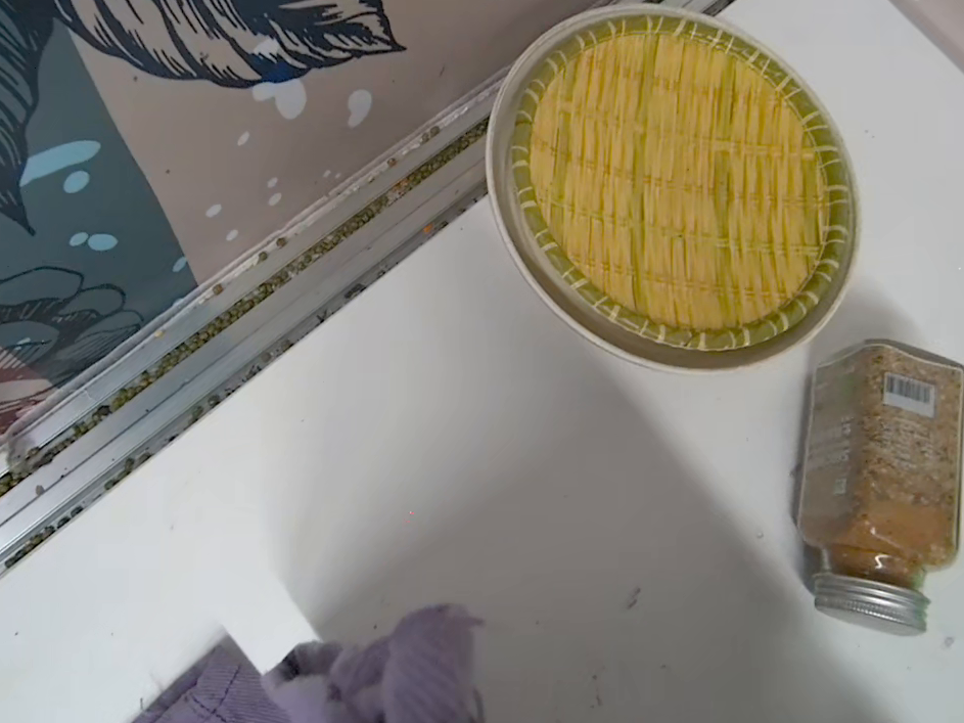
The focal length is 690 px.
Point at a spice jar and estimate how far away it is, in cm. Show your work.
Location: (882, 435)
Opposite edges: (871, 626), (889, 340)
Span in the image = √((889 - 871)² + (626 - 340)²) = 287 px
Real span ≈ 11.7 cm
Depth = focal length · real span / span in the image = 690 · 11.7 / 287 = 28.1 cm
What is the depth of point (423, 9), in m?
0.333
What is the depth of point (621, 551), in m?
0.322
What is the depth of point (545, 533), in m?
0.320
